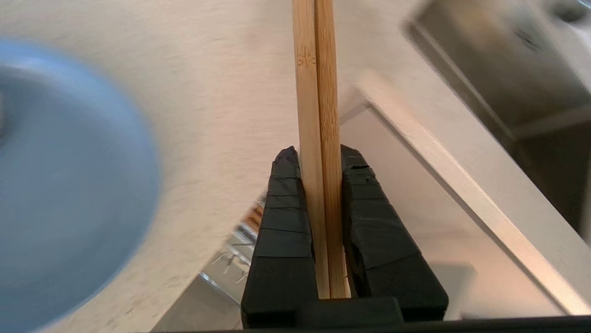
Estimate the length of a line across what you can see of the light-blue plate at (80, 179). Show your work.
Actual span ≈ 17.6 cm
Edges: (80, 63), (80, 305)
Apparent span = 305 - 63 = 242 px
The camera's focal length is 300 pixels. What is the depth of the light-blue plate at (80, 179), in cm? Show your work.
Depth = focal length * actual span / apparent span = 300 * 17.6 / 242 = 21.8 cm
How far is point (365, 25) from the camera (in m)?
0.40
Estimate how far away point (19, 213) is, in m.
0.21
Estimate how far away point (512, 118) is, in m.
0.82
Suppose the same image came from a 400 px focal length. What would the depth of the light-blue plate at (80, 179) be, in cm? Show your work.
Depth = focal length * actual span / apparent span = 400 * 17.6 / 242 = 29.1 cm
